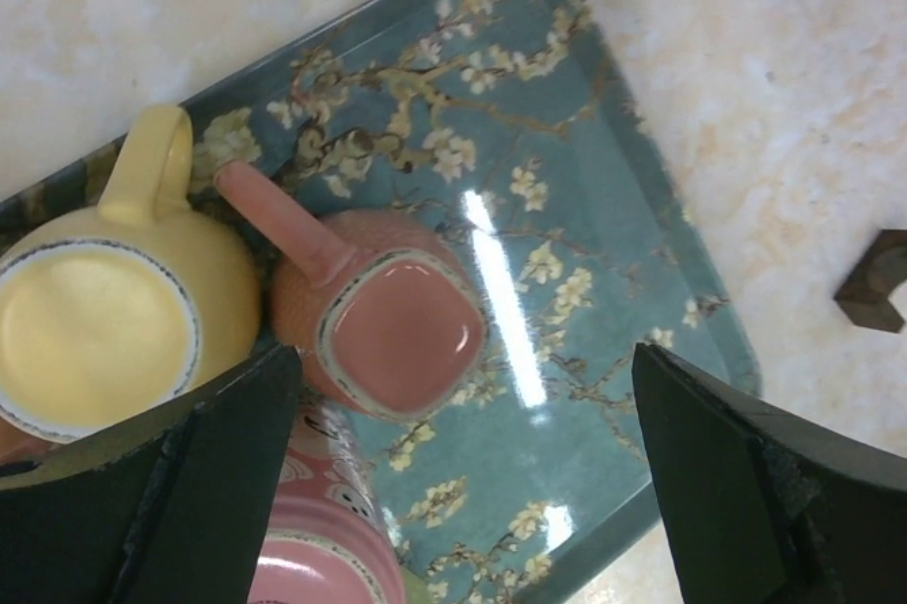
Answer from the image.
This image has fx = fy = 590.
If the pink mug at (376, 311) and the yellow mug at (113, 318) swapped places, which way would the yellow mug at (113, 318) have to move across the image, right or left?
right
If sunlight bounced off a mirror at the yellow mug at (113, 318) and landed on the pink mug at (376, 311), which way in the frame would the reflected light travel, right or left?
right
